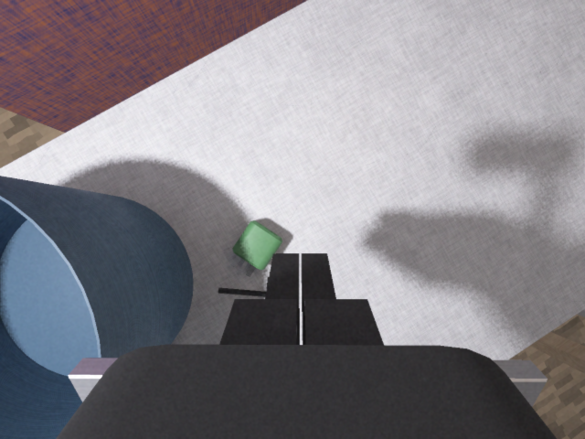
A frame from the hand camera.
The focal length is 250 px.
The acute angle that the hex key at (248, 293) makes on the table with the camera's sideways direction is 6°.
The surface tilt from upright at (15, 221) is 2°.
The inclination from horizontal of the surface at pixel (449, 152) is 0°.
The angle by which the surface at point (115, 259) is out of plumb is 1°.
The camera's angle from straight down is 4°.
